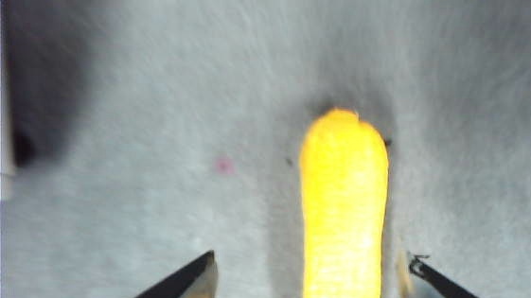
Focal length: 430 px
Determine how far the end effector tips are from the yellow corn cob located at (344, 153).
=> 2.7 inches.
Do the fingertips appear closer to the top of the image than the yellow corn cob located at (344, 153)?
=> No.
